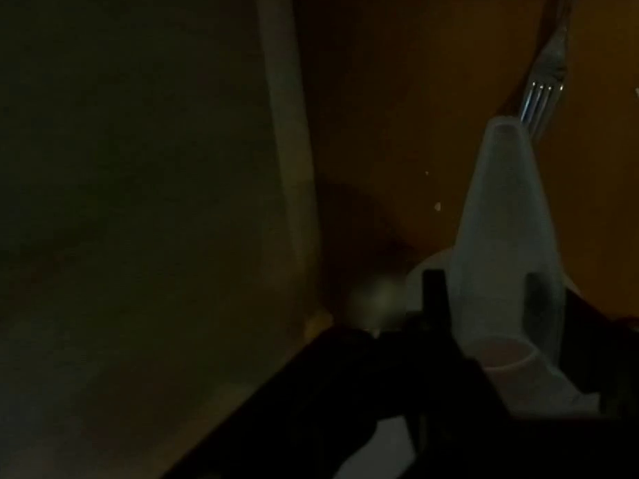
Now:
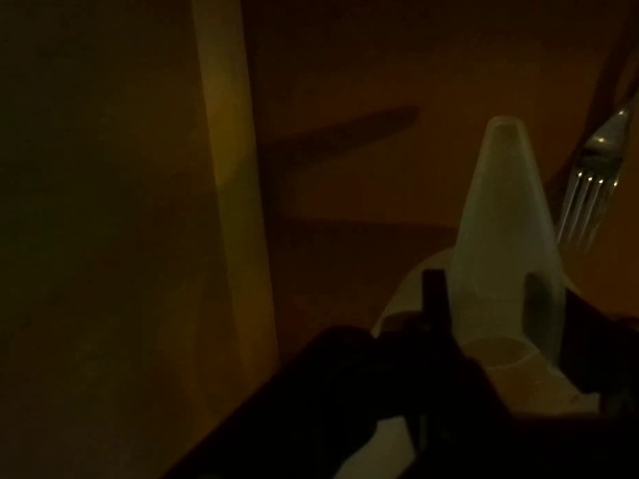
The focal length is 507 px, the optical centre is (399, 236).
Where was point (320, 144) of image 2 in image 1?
[345, 70]
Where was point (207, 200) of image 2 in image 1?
[263, 108]
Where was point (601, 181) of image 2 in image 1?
[549, 88]
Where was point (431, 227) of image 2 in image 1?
[428, 133]
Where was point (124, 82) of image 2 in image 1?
[206, 18]
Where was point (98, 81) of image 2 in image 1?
[190, 17]
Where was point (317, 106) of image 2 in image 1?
[341, 40]
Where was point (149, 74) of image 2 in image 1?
[221, 14]
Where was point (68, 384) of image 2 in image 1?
[175, 210]
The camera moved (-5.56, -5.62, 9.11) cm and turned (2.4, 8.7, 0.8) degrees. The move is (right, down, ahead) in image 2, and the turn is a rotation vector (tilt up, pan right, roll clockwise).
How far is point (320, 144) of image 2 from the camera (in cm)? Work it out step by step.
In image 1: (345, 70)
Lens distortion: small
Corrected for the turn = (345, 70) rotated by (-2.4, -8.7, -0.8) degrees = (264, 90)
Disparity in x = 264 - 320 = -56 px
Pixels from centre = 264 - 399 = -135 px
Depth = (focal length * move right - pixels from centre * move ahead) / disparity = (507 * (-5.56) - (-135) * 9.11) / (-56) = (-2818.92 - (-1229.85)) / (-56) = -1589.07 / (-56) = 28.4 cm
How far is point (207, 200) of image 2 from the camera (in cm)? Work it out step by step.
In image 1: (263, 108)
Lens distortion: small
Corrected for the turn = (263, 108) rotated by (-2.4, -8.7, -0.8) degrees = (176, 127)
Disparity in y = 127 - 200 = -73 px
Pixels from centre = 127 - 236 = -109 px
Depth = (focal length * move down - pixels from centre * move ahead) / disparity = (507 * (-5.62) - (-109) * 9.11) / (-73) = (-2849.34 - (-992.99)) / (-73) = -1856.35 / (-73) = 25.4 cm
